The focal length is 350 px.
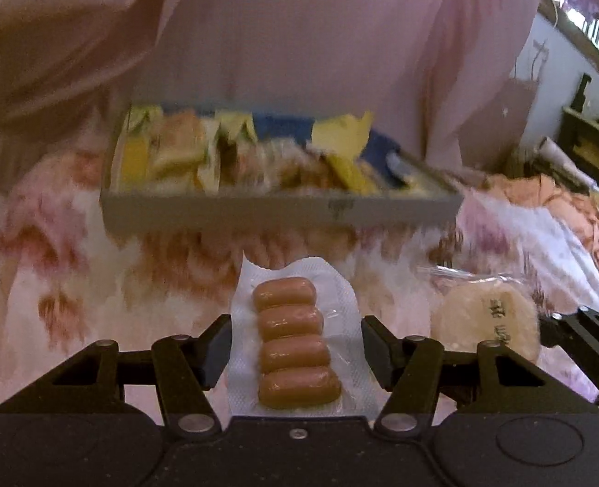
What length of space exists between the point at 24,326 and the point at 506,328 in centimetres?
32.4

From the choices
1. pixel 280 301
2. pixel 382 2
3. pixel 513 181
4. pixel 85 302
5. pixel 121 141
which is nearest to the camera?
pixel 280 301

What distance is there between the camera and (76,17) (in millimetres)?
241

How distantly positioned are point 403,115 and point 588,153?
0.752m

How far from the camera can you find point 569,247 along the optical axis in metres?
0.531

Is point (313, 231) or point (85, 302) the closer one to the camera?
point (85, 302)

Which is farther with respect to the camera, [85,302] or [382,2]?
[382,2]

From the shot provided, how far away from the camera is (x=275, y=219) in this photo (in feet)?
0.861

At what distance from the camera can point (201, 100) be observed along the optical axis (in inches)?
17.96

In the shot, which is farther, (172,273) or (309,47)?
(309,47)

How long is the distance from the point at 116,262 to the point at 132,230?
5.9 cm

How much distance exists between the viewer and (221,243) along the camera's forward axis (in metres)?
0.291

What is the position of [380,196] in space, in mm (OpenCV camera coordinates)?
(69, -40, 288)

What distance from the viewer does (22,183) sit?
0.247 meters

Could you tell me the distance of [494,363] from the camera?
79mm

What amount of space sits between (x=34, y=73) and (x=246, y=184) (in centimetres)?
28.8

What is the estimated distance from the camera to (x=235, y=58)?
45.5cm

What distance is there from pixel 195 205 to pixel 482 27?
68.6cm

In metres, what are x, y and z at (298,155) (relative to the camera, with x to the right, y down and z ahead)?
(-0.001, -0.082, 0.315)

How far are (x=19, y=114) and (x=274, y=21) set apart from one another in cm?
37.5

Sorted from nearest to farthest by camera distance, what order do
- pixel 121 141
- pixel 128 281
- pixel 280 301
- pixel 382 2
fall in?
1. pixel 280 301
2. pixel 128 281
3. pixel 121 141
4. pixel 382 2

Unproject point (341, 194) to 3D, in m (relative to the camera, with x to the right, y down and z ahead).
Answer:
(0.033, -0.038, 0.271)

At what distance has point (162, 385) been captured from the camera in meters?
0.073
